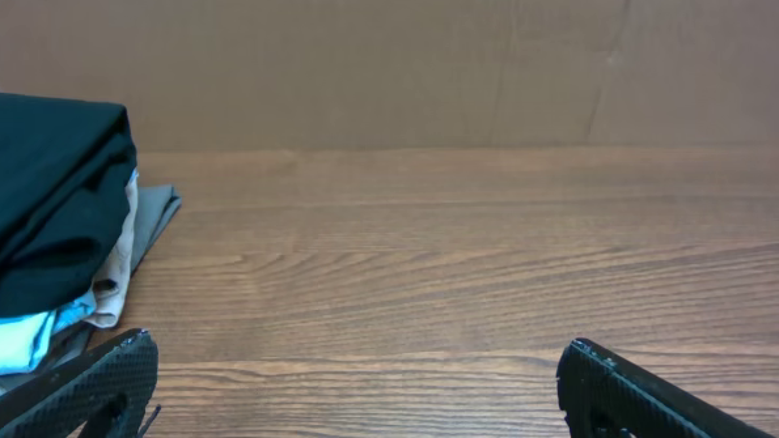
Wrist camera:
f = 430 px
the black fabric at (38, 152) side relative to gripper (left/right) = left
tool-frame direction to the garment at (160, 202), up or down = down
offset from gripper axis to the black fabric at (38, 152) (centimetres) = 24 to the left and 3 down
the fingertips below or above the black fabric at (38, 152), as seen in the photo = below
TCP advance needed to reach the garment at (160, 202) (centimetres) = 32
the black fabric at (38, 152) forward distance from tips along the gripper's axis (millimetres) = 226
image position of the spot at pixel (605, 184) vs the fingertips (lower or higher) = higher
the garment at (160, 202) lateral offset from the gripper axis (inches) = 8 to the left
